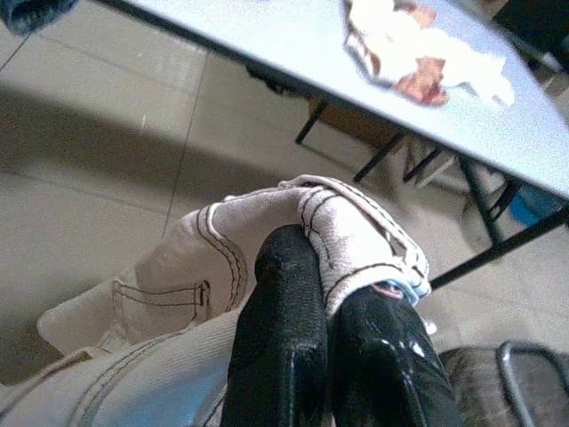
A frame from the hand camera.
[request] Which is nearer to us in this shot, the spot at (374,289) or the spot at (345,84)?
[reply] spot at (374,289)
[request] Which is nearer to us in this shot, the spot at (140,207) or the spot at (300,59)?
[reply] spot at (300,59)
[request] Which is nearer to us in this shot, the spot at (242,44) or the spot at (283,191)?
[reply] spot at (283,191)
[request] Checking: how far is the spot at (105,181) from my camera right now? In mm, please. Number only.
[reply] 1009
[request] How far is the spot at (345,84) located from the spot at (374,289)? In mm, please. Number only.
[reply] 407
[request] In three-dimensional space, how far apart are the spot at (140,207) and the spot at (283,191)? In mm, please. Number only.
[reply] 993
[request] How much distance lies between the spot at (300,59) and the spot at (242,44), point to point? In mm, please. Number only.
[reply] 74
